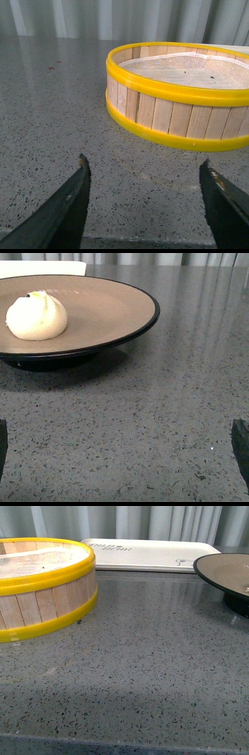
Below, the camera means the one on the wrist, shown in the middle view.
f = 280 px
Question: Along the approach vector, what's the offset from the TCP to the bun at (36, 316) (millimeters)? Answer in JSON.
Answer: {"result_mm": 157}

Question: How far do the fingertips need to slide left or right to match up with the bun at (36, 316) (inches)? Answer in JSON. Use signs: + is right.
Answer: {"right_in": -2.2}

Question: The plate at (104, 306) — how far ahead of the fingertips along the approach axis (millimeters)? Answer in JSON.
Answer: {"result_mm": 239}

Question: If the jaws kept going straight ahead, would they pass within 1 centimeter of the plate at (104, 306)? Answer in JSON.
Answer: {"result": false}

